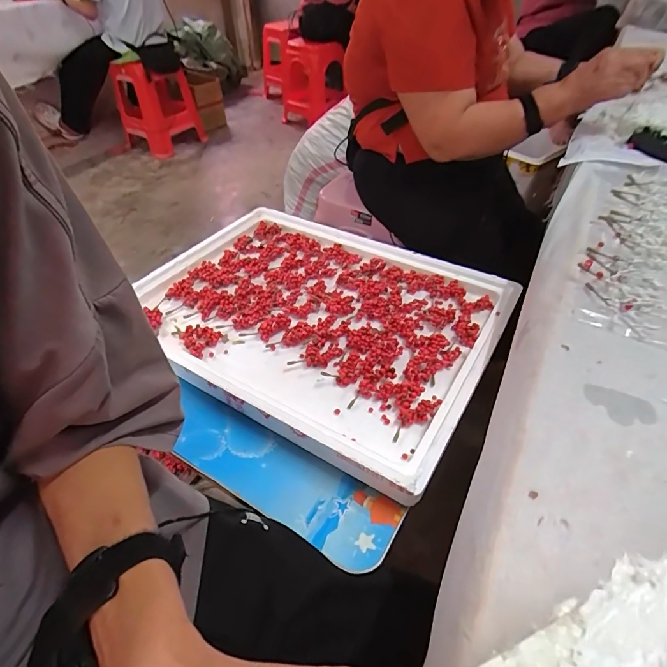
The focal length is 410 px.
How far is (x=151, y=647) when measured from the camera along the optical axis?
17.2cm

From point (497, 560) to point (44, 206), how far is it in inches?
13.75

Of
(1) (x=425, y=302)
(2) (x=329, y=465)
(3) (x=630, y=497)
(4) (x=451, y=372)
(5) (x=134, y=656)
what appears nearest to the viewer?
(5) (x=134, y=656)

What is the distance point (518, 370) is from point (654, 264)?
23.8 centimetres

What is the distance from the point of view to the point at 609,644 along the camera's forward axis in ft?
0.55

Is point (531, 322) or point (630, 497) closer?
point (630, 497)

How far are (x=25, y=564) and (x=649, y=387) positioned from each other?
1.774 feet

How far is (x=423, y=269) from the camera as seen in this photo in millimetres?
789

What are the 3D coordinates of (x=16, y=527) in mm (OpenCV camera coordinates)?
(-247, 151, 317)

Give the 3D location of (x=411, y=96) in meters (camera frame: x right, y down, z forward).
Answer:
(0.150, -0.455, 0.780)

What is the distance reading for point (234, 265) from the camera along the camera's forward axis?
0.82 m

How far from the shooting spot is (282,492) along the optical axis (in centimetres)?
50.4

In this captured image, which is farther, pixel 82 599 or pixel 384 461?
pixel 384 461

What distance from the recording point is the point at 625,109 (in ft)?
2.58

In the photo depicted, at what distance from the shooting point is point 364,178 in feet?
3.46

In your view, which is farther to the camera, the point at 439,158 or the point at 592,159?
the point at 439,158

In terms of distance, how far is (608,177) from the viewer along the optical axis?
25.42 inches

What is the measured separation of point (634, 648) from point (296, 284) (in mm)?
666

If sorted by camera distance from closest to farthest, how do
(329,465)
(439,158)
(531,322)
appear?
(531,322) → (329,465) → (439,158)

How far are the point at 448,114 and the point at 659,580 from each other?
2.637 ft

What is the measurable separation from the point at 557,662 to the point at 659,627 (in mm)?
45

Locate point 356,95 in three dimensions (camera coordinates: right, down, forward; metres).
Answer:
(0.052, -0.526, 0.901)

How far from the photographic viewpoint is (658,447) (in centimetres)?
32.9
